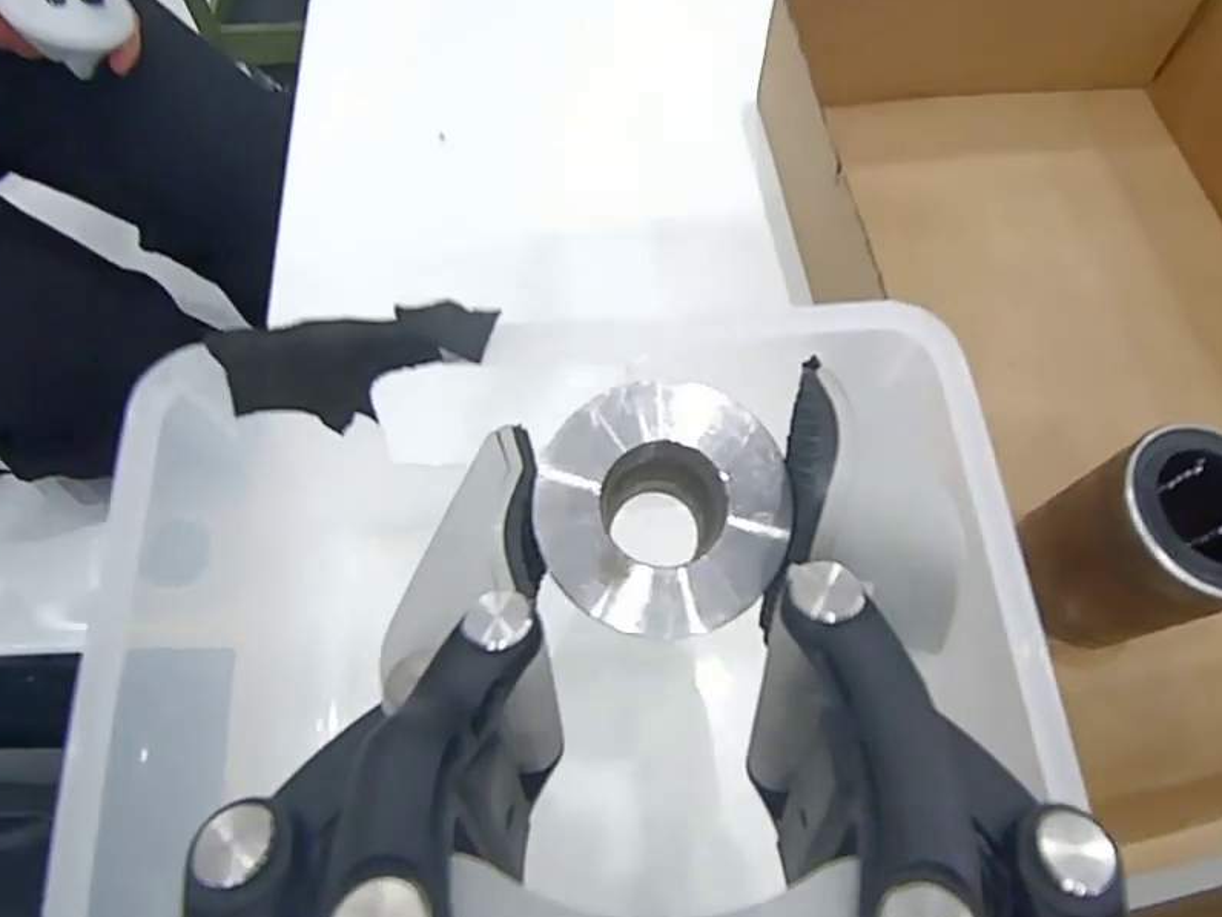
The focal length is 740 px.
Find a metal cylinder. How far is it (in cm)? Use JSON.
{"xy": [1165, 570], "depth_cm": 18.3}
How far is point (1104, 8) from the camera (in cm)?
31.8
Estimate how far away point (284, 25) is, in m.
1.01
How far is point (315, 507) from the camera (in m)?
0.25
